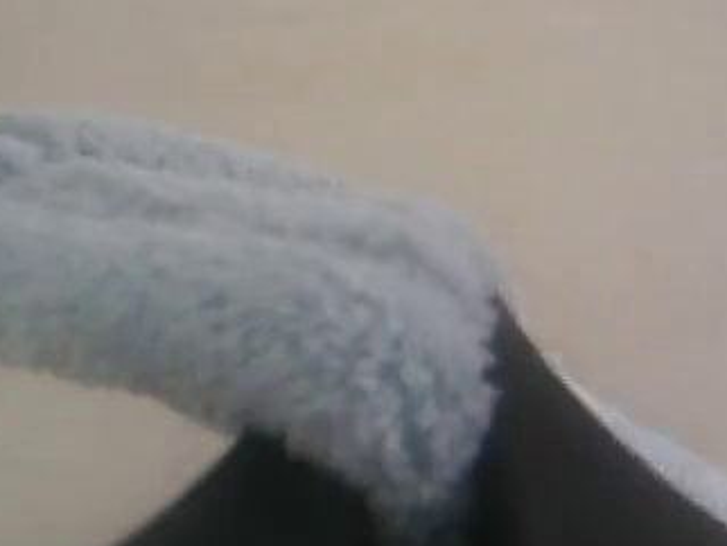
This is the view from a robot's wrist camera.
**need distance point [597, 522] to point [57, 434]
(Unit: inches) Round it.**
14 inches

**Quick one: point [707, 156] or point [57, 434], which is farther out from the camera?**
point [707, 156]

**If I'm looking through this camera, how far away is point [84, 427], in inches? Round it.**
16 inches

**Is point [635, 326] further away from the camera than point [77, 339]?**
yep

